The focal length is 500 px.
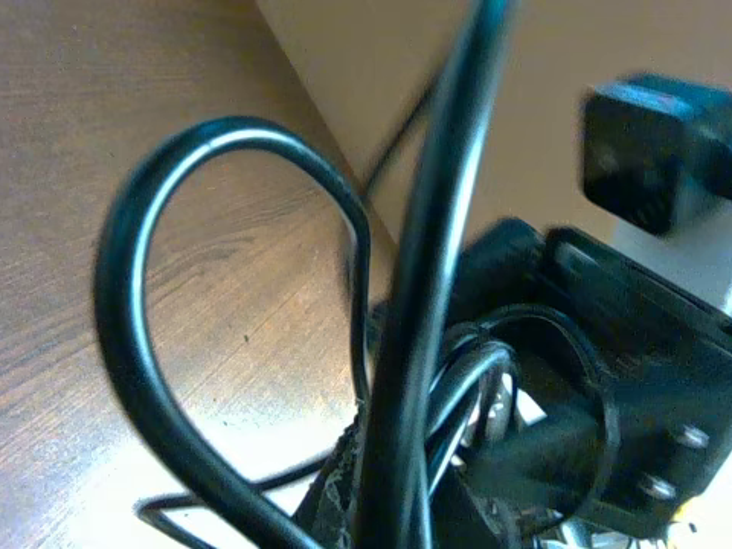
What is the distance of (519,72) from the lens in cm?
72.3

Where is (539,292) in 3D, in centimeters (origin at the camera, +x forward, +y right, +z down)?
(21.1, 7.5, 0.8)

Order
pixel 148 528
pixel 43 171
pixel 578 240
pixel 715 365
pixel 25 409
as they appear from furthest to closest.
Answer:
pixel 43 171 > pixel 148 528 > pixel 25 409 > pixel 578 240 > pixel 715 365

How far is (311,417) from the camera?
0.502 m

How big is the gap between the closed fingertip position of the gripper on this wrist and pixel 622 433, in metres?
0.074

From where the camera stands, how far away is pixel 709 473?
0.137 meters

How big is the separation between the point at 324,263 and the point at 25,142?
0.349 meters

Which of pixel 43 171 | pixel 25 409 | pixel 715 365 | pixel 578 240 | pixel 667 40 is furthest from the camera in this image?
pixel 667 40

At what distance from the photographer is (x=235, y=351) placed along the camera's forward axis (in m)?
0.451

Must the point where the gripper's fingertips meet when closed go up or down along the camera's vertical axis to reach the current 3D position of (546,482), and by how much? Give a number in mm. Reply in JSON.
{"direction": "down", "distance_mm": 23}

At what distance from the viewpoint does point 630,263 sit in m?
0.186

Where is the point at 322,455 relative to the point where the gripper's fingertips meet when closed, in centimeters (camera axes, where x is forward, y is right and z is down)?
(39.8, -4.8, 14.5)

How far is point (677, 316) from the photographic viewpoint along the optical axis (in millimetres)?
151

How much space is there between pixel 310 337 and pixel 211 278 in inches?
5.52

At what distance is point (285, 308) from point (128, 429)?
8.85 inches

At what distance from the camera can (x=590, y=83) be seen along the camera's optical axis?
696 millimetres

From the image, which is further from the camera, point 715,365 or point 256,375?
point 256,375

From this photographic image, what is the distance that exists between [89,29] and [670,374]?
0.533 metres

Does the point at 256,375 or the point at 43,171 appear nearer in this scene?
the point at 43,171

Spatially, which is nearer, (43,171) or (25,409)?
(25,409)

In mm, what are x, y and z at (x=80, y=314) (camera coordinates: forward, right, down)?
(345, -192, 27)

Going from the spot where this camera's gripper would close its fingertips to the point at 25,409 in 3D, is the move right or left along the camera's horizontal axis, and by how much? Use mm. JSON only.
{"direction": "left", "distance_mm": 200}

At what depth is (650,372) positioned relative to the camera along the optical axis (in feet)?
0.435

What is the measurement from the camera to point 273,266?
554mm

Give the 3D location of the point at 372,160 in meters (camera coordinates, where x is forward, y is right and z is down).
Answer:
(0.854, 0.013, -0.195)

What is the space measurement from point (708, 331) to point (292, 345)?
0.425m

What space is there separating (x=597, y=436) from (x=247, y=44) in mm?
740
